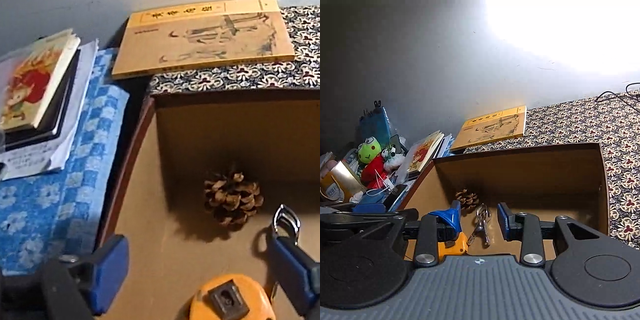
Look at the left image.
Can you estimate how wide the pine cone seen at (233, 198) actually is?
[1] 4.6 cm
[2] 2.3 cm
1
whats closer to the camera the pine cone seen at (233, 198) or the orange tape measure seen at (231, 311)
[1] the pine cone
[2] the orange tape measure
2
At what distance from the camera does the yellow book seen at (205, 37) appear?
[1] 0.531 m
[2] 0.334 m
1
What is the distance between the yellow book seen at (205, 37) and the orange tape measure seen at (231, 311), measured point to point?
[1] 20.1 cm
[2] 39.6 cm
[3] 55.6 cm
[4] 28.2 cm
2
